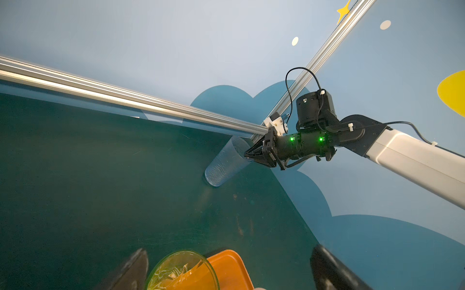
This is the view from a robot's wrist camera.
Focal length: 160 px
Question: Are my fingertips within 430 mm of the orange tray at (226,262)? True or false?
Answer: true

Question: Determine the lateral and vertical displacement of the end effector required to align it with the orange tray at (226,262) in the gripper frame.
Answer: 2 mm to the left, 260 mm down

